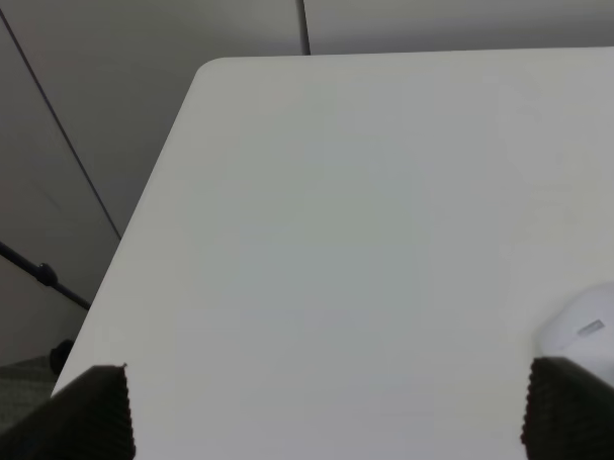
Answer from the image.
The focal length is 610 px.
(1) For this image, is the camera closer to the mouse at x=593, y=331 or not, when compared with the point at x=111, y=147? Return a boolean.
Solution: True
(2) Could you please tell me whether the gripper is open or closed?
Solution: The gripper is open, with its two dark fingers spread wide apart.
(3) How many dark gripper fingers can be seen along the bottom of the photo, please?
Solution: Two fingers
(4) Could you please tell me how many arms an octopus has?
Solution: An octopus has eight arms.
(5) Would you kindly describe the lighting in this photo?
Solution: Soft, even and slightly dim
